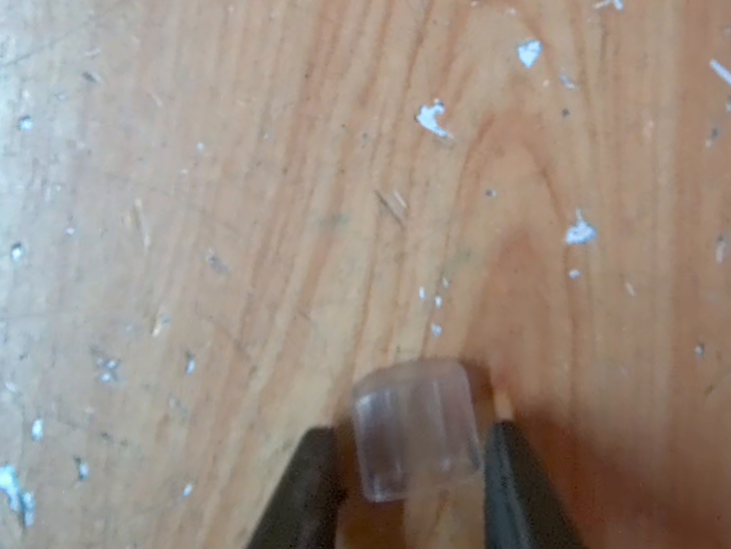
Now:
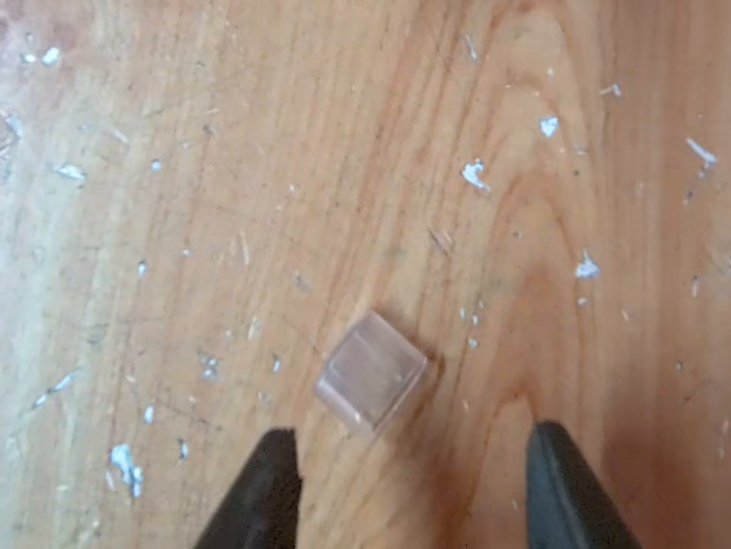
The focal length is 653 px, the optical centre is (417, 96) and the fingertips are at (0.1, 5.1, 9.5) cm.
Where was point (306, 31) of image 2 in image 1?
out of view
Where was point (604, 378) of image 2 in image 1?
[603, 366]
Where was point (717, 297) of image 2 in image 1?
out of view
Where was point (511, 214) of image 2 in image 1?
[481, 168]
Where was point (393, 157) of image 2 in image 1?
[327, 101]
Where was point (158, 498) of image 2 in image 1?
[54, 527]
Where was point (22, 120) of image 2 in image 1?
out of view
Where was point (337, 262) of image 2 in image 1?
[261, 236]
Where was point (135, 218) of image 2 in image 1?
[4, 192]
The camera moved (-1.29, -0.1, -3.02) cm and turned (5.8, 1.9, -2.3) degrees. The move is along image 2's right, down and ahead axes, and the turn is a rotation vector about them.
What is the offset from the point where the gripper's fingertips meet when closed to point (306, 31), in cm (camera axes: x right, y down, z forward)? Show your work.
Match in image 1: out of view, so can't triangulate
Depth: about 13.5 cm
Right of the camera = (x - centre x) * depth / focal length = (306 - 417) * 13.5 / 653 = -2.3 cm
Down from the camera = (y - centre y) * depth / focal length = (31 - 96) * 13.5 / 653 = -1.3 cm
Offset = (right, down, depth) - fingertips = (-2.3, -1.3, 13.5) - (0.1, 5.1, 9.5) = (-2.4, -6.4, 4.0) cm
If I closed now, would that point be between the fingertips? no
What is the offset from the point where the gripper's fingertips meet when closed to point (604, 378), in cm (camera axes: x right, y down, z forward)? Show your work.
Match in image 1: (603, 366)
Lens distortion: small
Corrected for the turn = (603, 366) rotated by (-5.8, -1.9, 2.3) degrees = (576, 452)
Shift in y = 452 - 378 = 74 px
Pixels from centre = 452 - 96 = 356 px
Depth = (focal length * move down - pixels from centre * move ahead) / shift = (653 * (-0.1) - 356 * (-3.02)) / 74 = (-65.3 - (-1075.12)) / 74 = 1009.82 / 74 = 13.6 cm
Right of the camera: about 3.9 cm
Down from the camera: about 5.5 cm
Offset = (right, down, depth) - fingertips = (3.9, 5.5, 13.6) - (0.1, 5.1, 9.5) = (3.8, 0.4, 4.1) cm
If I closed now, would that point be between the fingertips? no
